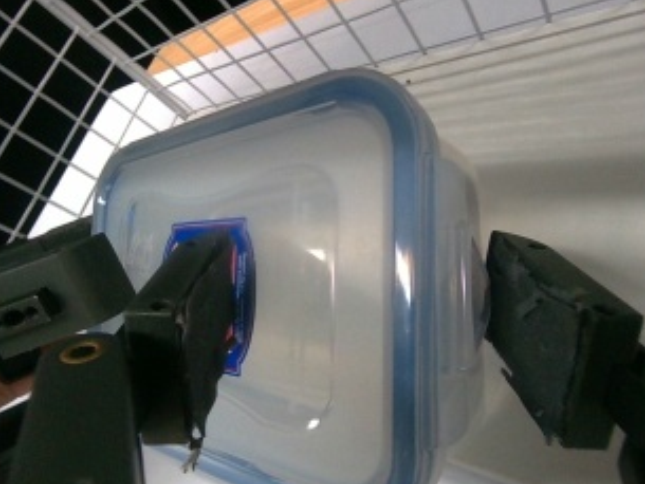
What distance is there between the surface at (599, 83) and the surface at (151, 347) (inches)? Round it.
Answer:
About 6in
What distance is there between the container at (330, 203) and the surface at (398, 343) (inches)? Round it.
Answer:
About 1in
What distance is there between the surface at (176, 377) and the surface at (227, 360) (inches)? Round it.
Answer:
About 1in
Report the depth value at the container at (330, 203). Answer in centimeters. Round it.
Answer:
About 8cm
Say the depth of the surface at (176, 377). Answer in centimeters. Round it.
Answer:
About 7cm
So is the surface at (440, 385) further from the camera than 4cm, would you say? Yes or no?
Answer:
Yes
